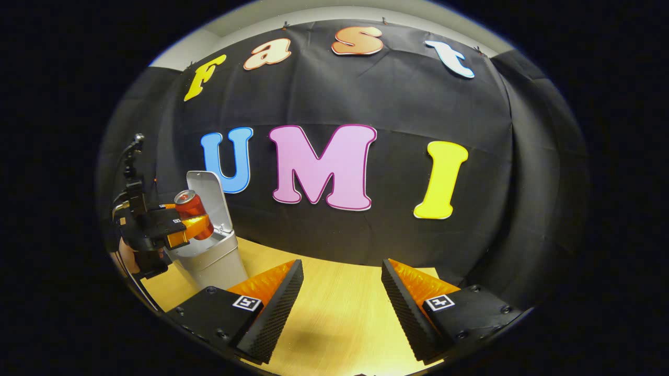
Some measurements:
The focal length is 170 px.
closer to viewer the spot at pixel 237,261 vs the spot at pixel 321,206: spot at pixel 237,261
the spot at pixel 429,218 vs the spot at pixel 338,317 depth delta (metres): 0.145
the spot at pixel 470,126 z distance from camera (metres): 0.377
camera range to the spot at pixel 253,229 (metres): 0.717
viewer distance to the spot at pixel 207,202 (metres): 0.381
distance between the spot at pixel 321,206 and the spot at pixel 253,229 (metres): 0.410
